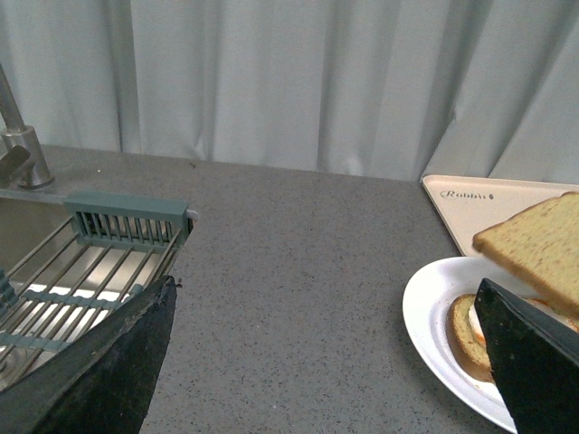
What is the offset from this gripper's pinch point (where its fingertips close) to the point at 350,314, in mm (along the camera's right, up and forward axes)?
(59, -85, 306)

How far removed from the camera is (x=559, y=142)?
2.133 ft

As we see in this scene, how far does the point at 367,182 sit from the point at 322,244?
0.243 meters

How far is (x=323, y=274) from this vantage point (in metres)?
0.463

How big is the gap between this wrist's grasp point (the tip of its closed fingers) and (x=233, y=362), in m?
0.276

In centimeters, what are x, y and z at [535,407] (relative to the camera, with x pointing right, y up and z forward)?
(5.3, -4.0, 7.8)

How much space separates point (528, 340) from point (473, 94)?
24.67 inches

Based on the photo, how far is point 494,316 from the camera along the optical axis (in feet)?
0.294

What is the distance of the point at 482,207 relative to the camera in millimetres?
648

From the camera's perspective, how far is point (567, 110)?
61.3 centimetres

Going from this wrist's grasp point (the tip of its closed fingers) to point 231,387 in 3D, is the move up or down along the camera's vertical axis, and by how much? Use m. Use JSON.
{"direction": "down", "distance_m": 0.130}

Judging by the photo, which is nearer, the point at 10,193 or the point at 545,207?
the point at 545,207

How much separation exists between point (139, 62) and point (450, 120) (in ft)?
1.795

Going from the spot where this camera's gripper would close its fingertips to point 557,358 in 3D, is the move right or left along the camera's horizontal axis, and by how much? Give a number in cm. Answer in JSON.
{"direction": "right", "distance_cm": 4.3}

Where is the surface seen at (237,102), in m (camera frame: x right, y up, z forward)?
(-0.093, 0.215, 0.647)

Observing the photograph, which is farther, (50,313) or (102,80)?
(102,80)

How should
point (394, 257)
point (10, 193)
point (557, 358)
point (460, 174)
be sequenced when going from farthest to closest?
point (460, 174)
point (10, 193)
point (394, 257)
point (557, 358)

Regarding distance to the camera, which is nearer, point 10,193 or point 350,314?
point 350,314

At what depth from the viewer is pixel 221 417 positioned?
29.9cm

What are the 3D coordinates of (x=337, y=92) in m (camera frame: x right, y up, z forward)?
(0.085, 0.227, 0.629)

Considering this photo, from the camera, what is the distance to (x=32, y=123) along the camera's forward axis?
2.299 feet

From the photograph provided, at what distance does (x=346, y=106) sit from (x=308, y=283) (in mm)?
350

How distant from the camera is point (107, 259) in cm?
51.8

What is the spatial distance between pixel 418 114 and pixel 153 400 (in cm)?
58.6

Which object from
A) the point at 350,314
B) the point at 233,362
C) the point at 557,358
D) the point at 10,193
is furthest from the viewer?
the point at 10,193

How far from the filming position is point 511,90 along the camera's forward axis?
606 millimetres

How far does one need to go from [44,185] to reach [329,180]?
0.506 m
